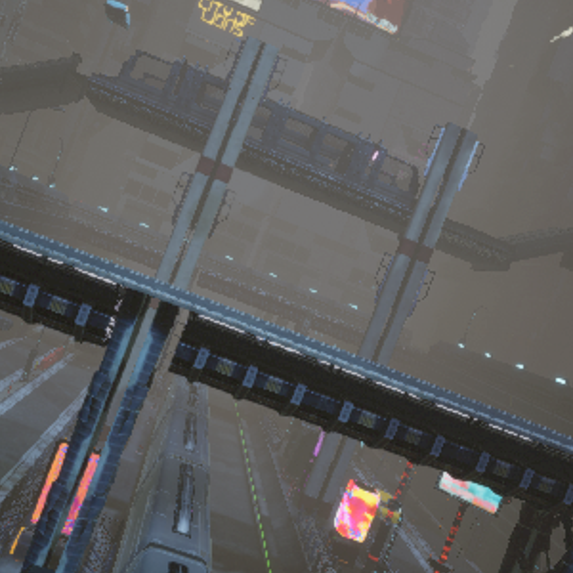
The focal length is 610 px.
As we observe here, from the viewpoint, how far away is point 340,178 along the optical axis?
40.7 metres

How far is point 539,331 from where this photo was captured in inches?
2918

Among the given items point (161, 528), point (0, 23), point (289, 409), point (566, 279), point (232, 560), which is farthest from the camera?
point (566, 279)

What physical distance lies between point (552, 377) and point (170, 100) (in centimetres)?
5502

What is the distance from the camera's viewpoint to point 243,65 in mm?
38223

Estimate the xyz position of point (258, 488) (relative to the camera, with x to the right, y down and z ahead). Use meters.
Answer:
(-2.04, 14.06, 42.64)

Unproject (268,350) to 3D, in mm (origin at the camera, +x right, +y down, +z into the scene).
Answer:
(-498, 1620, 15517)

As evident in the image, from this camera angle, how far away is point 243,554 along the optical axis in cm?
3337

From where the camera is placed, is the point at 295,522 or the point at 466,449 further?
the point at 295,522

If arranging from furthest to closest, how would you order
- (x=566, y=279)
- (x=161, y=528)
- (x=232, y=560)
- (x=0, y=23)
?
(x=566, y=279)
(x=0, y=23)
(x=232, y=560)
(x=161, y=528)

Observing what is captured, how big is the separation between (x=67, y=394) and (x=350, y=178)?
2602 cm

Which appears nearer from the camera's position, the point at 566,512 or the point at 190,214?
the point at 566,512

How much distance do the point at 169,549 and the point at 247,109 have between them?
91.0ft

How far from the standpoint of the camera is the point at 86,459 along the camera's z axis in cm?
1776

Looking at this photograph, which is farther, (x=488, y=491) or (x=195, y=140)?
(x=195, y=140)

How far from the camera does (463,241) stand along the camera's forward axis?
42.1 meters

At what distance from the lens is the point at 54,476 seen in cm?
3051

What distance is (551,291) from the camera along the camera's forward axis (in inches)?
2960

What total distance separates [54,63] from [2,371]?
73.0 ft

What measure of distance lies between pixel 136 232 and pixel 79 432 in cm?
6515

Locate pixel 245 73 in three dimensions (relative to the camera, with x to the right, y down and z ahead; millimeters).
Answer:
(-2667, -13374, 38260)

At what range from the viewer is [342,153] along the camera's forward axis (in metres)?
45.6

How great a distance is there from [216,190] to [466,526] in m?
31.4
